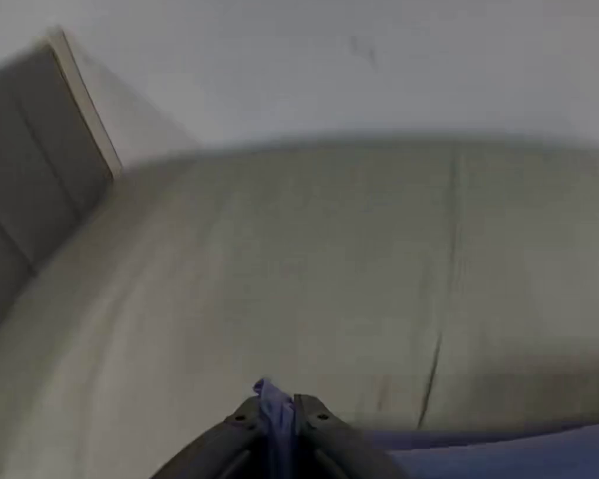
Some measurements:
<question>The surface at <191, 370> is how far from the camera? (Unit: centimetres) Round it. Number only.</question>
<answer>27</answer>
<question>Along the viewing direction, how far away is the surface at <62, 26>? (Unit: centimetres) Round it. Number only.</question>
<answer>48</answer>
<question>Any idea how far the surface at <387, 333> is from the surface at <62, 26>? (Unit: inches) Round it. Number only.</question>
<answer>31</answer>
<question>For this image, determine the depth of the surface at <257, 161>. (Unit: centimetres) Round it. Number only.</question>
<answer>53</answer>
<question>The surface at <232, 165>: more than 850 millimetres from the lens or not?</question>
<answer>no</answer>
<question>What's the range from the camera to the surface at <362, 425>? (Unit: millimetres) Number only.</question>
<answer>211</answer>
